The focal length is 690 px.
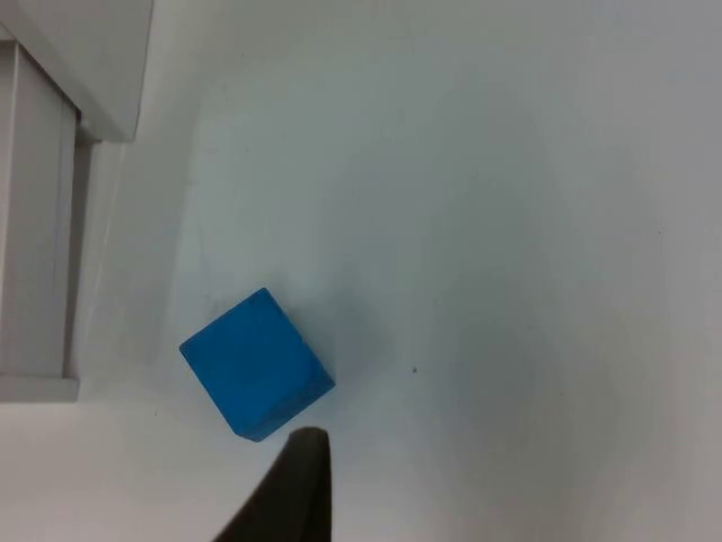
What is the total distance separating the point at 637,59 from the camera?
39.7 centimetres

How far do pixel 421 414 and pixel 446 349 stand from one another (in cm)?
3.6

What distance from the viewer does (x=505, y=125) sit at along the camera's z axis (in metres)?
0.390

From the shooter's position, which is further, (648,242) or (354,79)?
(354,79)

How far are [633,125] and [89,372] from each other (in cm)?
32.4

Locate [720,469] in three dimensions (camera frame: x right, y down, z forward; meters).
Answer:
(0.171, 0.085, 0.329)

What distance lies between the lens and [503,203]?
0.377 meters

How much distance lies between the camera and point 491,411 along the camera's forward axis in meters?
0.344

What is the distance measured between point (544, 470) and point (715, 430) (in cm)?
8.4

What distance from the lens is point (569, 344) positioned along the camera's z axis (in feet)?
1.152

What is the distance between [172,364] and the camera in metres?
0.363

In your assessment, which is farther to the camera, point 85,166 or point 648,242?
point 85,166

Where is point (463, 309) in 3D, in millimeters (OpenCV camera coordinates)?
(54, 10, 361)

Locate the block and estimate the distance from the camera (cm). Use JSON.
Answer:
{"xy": [256, 363], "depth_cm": 30.9}

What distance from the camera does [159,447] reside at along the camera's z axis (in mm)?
351

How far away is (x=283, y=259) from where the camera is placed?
1.234ft

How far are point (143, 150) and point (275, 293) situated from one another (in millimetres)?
119

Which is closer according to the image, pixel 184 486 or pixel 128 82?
pixel 184 486
